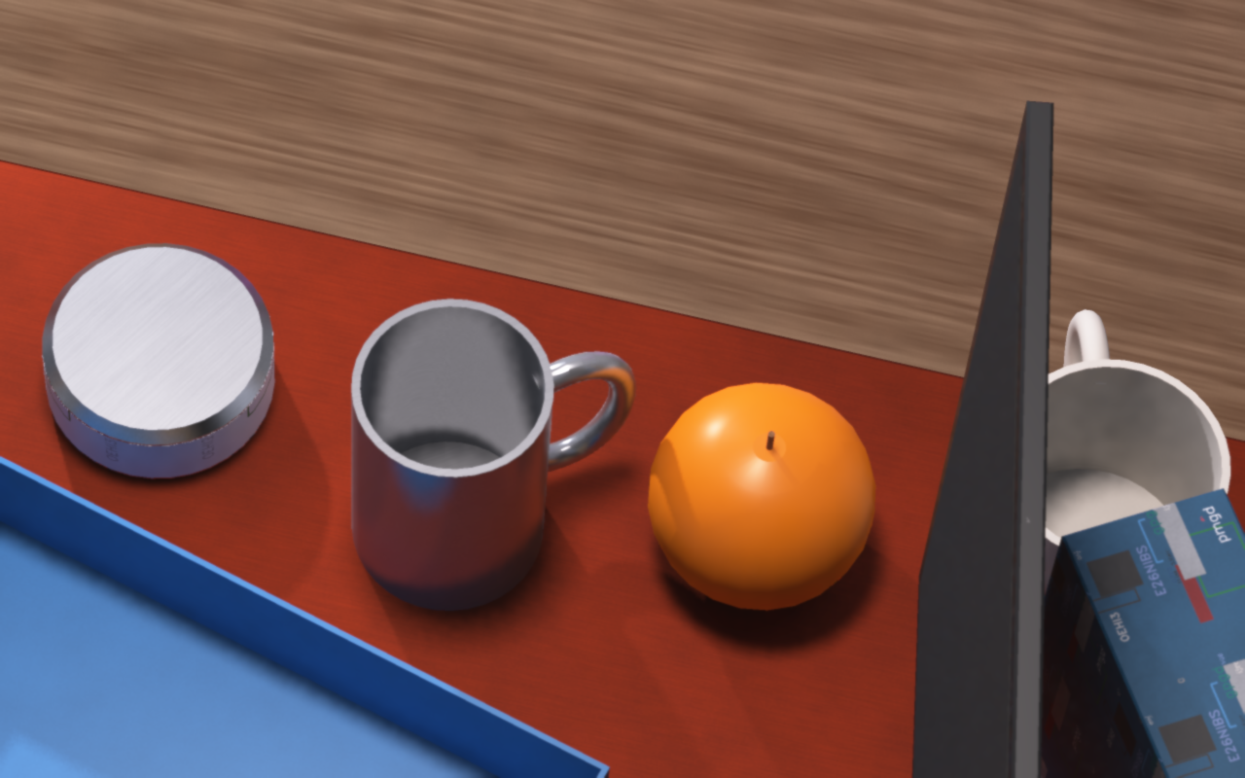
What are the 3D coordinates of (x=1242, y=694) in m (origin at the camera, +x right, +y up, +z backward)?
(0.198, -0.098, -1.570)

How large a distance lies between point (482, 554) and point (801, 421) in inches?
4.88

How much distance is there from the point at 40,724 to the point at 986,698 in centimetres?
47.5

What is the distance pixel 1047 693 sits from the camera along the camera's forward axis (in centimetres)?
166.5

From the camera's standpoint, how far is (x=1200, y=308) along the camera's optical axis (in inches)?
107.24

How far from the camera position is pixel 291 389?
1.841 m

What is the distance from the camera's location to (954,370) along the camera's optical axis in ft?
8.851

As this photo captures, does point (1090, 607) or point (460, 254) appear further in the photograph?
point (460, 254)

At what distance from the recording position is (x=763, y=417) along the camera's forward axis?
5.773ft

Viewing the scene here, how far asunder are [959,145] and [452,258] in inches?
11.62

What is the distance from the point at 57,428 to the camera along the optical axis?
71.97 inches

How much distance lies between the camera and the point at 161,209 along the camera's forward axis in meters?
1.875

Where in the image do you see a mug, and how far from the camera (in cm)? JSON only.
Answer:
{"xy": [462, 417], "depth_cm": 181.1}

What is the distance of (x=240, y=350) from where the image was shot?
1.808 meters

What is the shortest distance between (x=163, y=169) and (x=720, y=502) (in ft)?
3.414

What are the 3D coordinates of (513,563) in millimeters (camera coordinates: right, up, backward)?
(-40, -63, -1786)

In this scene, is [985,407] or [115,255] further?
[115,255]
